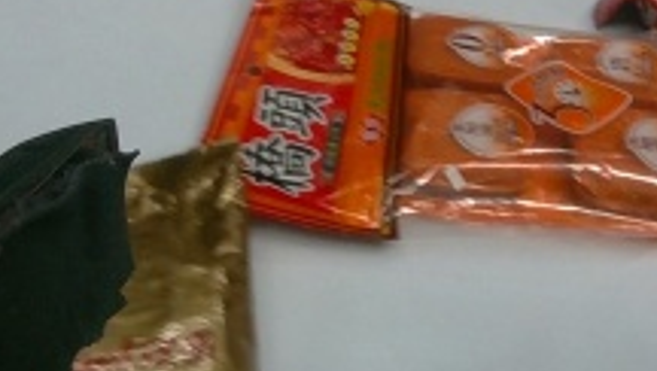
> Give me the depth of the spot at pixel x=47, y=165. Give it in centimetres.
7.6 centimeters
> In this picture, how far from the camera is the spot at pixel x=637, y=290, in centimetres?
26.3 centimeters
> Say whether the spot at pixel x=226, y=326 is located less than 10 centimeters from the camera that shot this. Reply YES or NO.
NO
> From where this photo was taken, how far away is the spot at pixel x=287, y=107, in centimetres?
31.4 centimeters
> what is distance between the spot at pixel x=287, y=107 and the spot at pixel x=396, y=56
Give it in centimetres.
6.7 centimeters
> depth of the spot at pixel x=396, y=56
Give it in centimetres.
33.8 centimeters
